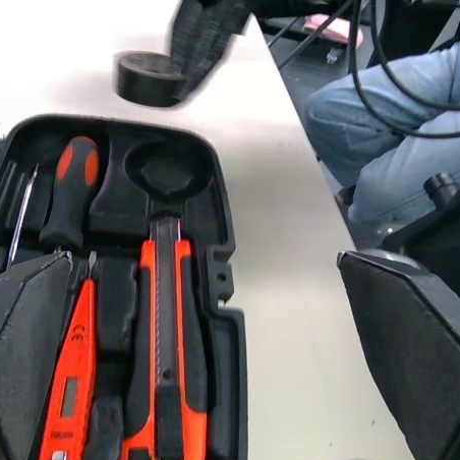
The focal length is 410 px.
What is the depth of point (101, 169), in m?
0.27
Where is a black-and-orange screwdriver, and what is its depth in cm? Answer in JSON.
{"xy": [166, 411], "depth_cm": 17.6}
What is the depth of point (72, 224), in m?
0.23
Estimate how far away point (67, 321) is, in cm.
19.7
